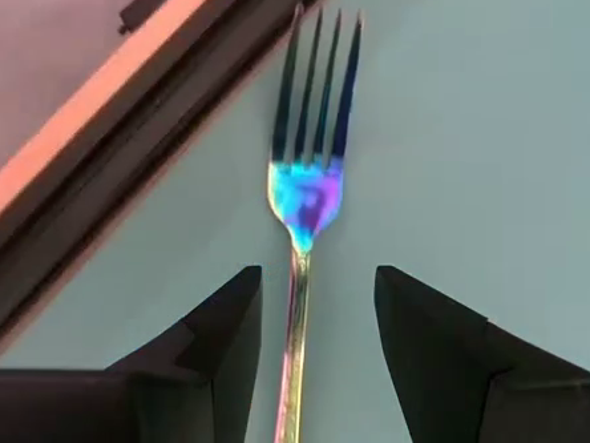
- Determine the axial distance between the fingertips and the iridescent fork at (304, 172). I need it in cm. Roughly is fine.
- about 4 cm
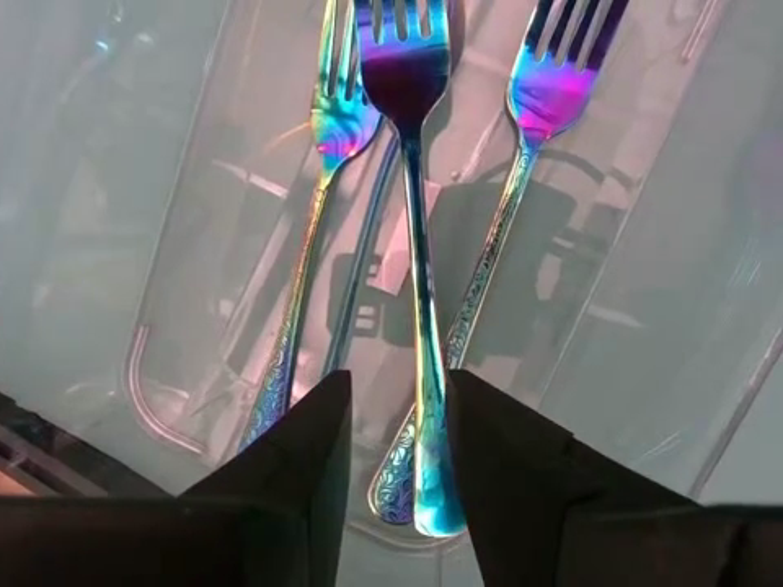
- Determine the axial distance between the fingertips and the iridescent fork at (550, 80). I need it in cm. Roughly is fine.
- about 8 cm
